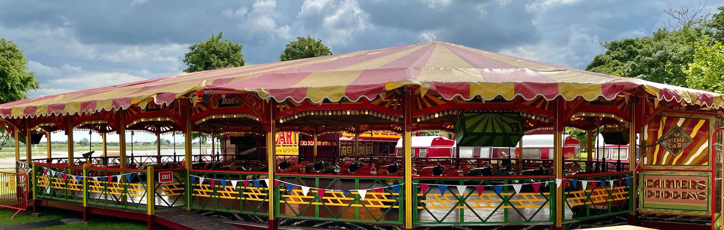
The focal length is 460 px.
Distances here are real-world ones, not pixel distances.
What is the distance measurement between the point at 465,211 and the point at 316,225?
3.19m

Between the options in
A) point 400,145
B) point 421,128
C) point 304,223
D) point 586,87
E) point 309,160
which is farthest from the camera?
point 400,145

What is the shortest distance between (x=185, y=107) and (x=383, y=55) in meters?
4.83

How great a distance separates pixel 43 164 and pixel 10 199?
6.82 feet

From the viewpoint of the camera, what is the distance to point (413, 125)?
1698 cm

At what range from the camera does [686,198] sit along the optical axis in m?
9.19

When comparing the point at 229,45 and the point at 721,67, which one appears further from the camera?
the point at 229,45

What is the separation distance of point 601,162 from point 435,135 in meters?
52.7

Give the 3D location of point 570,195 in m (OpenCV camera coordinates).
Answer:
(4.36, 1.69, 9.56)

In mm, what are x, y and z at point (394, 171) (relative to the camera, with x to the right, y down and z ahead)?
(881, 1528, 12359)

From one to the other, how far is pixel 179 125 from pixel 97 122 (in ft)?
13.1

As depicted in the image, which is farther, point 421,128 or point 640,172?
point 421,128

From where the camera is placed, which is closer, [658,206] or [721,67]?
[658,206]

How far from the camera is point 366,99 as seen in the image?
28.7 ft

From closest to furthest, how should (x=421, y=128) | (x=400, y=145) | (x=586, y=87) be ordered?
(x=586, y=87)
(x=421, y=128)
(x=400, y=145)

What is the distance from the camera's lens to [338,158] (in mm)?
21266

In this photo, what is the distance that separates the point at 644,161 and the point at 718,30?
2696 cm

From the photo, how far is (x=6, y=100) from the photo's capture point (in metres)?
24.2

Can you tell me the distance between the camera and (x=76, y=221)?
11.6 meters

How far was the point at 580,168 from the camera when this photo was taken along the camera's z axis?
1547 cm

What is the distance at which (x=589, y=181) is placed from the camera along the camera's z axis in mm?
8422

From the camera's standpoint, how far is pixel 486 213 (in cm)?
944

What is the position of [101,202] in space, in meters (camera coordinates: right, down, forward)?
(-6.23, 2.09, 10.95)
